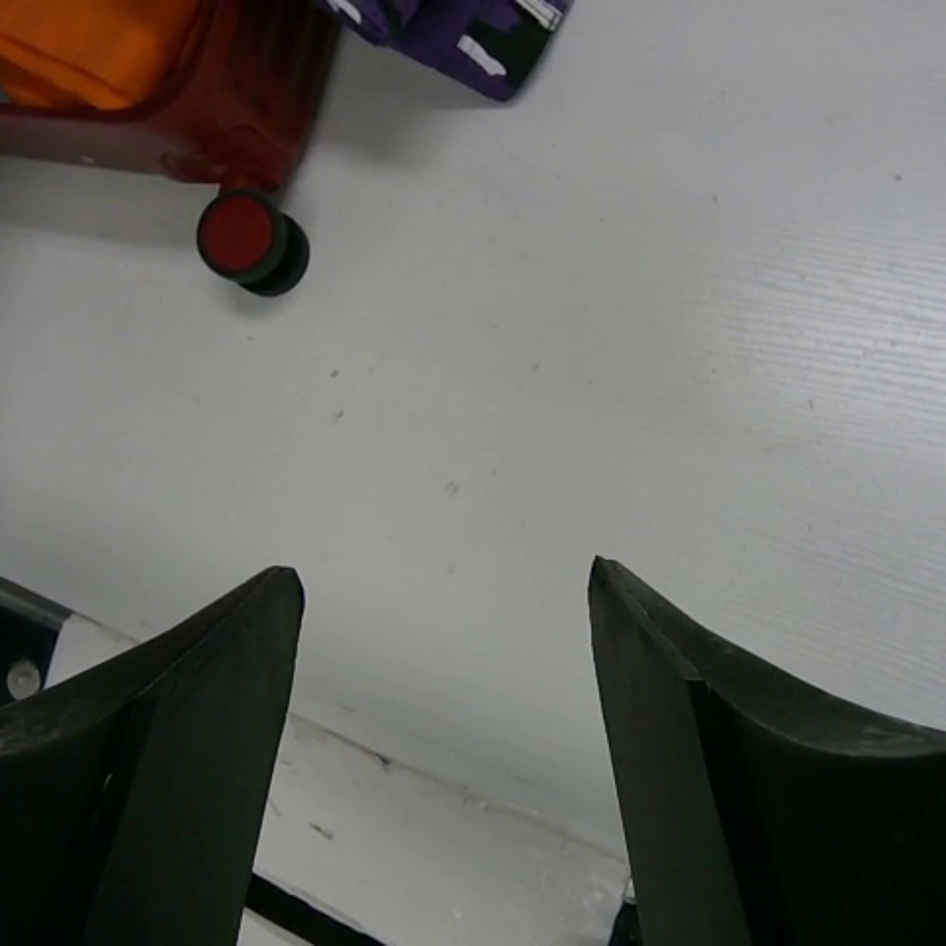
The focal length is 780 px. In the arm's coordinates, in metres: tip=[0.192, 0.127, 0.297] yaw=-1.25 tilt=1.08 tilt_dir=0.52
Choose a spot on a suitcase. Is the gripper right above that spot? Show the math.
Suitcase: at (227, 123)
Where the gripper would land: (652, 596)
Offset right in the image ≈ -0.204 m
Offset up in the image ≈ 0.262 m
Image right, in the arm's axes = (cos(yaw), sin(yaw)) = (cos(-1.25), sin(-1.25)) = (0.315, -0.949)
Image up, in the arm's axes = (-sin(yaw), cos(yaw)) = (0.949, 0.315)
Move = offset right × image right + offset up × image up = -0.204 × (0.315, -0.949) + 0.262 × (0.949, 0.315) = (0.184, 0.276) m
Target = tip + move = (0.192, 0.127) + (0.184, 0.276) = (0.376, 0.403) m
Distance to move = √(0.184² + 0.276²) = 0.332 m
Lined up (within 0.02 m)? 0.332 ≥ 0.02, so no
